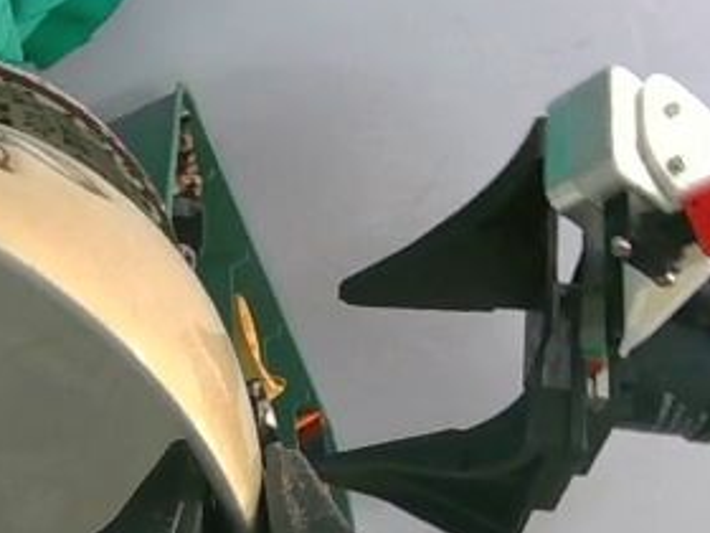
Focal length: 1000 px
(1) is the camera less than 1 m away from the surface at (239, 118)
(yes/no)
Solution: Yes.
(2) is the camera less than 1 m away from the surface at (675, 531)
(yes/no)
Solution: Yes.
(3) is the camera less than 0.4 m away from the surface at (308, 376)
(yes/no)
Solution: No.
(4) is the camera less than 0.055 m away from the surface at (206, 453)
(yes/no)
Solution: No.
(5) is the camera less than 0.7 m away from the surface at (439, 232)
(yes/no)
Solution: Yes.
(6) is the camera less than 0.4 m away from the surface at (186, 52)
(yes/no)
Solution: No.
